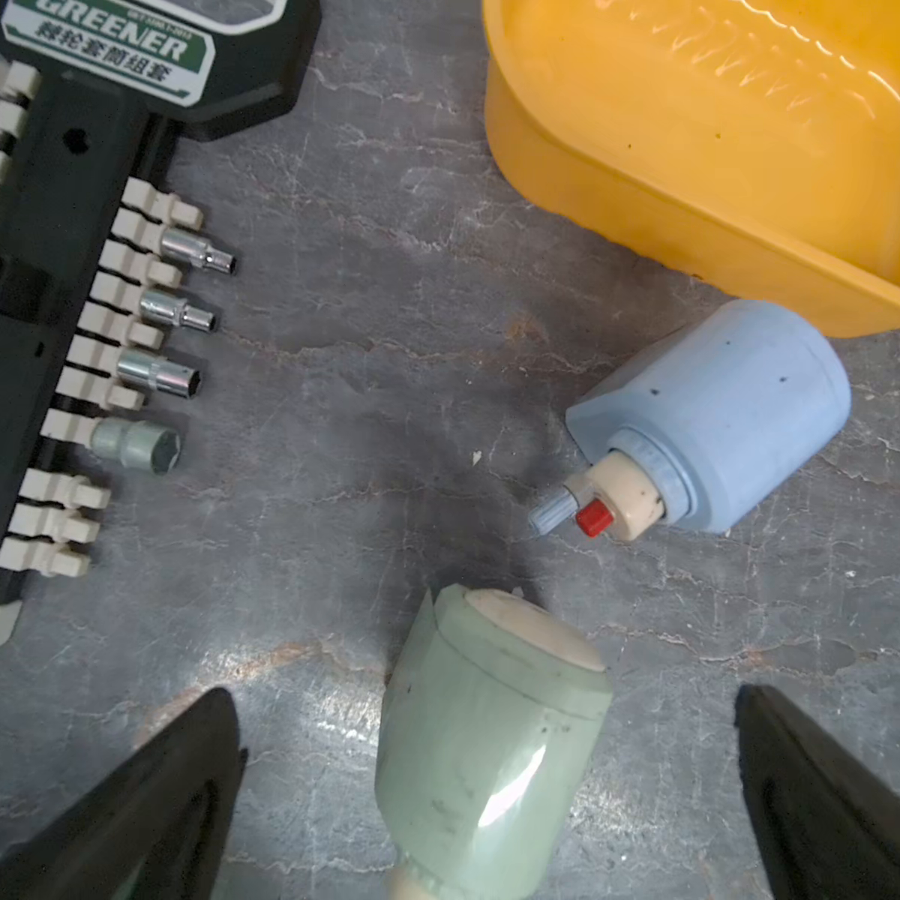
Prompt: lateral/vertical alignment correction for the yellow tub at (827, 151)
(a) 18.0 cm to the left; 9.4 cm down
(b) 18.0 cm to the right; 9.4 cm down
(c) 18.0 cm to the left; 9.4 cm up
(d) 18.0 cm to the right; 9.4 cm up
Response: (d)

Prompt: What's the approach-axis offset to the yellow tub at (827, 151) from the fingertips?
(a) 23.2 cm
(b) 6.0 cm
(c) 11.8 cm
Response: (a)

